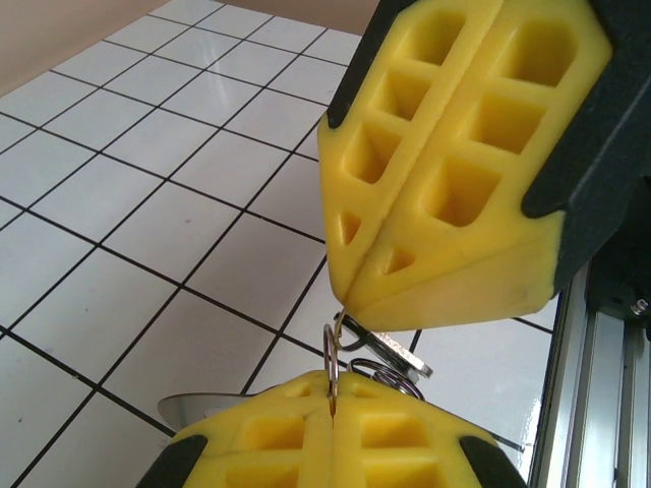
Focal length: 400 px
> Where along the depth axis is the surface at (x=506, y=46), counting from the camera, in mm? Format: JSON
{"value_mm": 65}
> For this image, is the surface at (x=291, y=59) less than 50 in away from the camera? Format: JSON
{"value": true}
